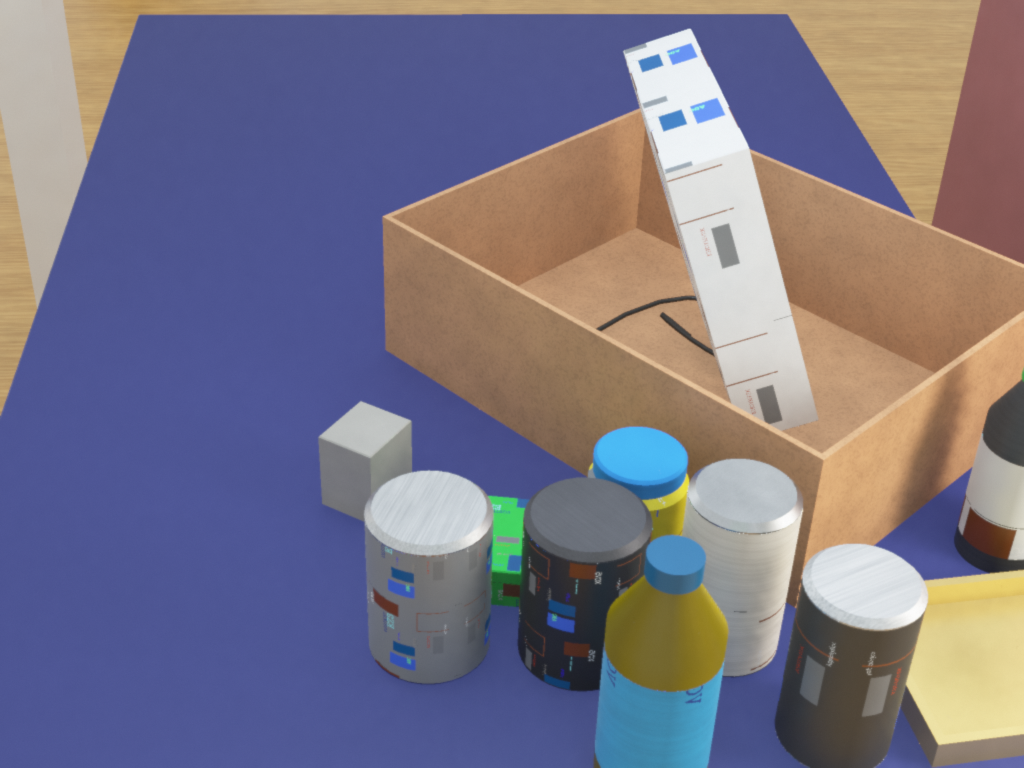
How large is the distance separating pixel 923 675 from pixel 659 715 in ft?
0.713

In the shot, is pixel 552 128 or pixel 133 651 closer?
pixel 133 651

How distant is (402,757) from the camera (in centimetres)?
83.0

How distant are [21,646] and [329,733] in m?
0.203

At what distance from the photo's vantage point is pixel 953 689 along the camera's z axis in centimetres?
88.1

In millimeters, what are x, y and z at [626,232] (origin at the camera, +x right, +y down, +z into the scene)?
(104, -137, 1328)

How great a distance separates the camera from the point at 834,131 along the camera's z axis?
1.523m

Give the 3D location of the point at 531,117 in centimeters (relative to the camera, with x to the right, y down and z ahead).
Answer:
(2.0, -27.7, 152.9)

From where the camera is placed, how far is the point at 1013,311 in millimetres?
1084

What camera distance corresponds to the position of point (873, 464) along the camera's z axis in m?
0.928

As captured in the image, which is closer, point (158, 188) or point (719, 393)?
point (719, 393)

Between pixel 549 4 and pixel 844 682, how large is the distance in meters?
2.902

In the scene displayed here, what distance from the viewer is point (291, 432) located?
107.5 centimetres

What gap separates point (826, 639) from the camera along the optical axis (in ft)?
2.538

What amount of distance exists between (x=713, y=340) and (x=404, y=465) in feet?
0.743

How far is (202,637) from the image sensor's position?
0.902m
